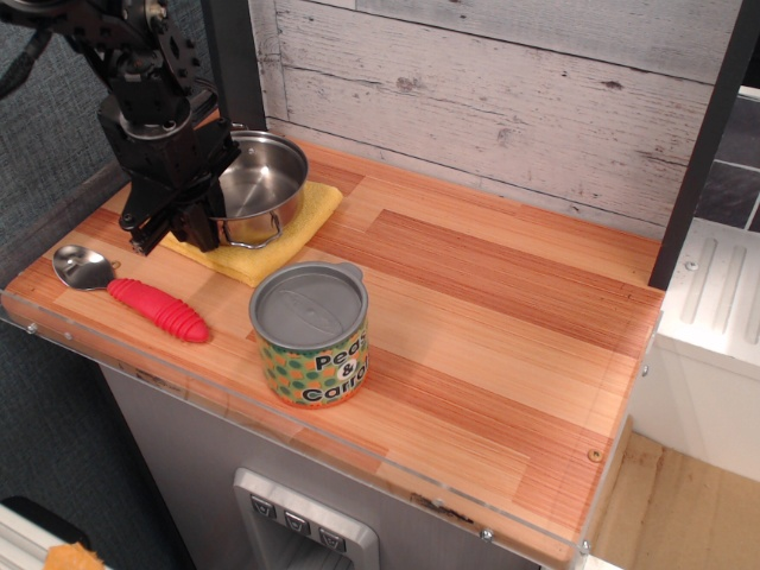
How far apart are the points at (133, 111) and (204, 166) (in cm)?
7.5
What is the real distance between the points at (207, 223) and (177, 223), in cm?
4.4
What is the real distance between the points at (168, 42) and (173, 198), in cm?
10.9
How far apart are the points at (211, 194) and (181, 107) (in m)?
0.070
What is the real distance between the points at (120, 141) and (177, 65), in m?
0.072
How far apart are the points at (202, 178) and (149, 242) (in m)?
0.054
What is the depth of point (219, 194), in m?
0.474
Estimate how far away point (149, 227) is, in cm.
44.3
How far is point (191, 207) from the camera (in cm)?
45.2
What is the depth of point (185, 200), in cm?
45.5
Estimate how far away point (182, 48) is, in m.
0.389
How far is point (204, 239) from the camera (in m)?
0.482
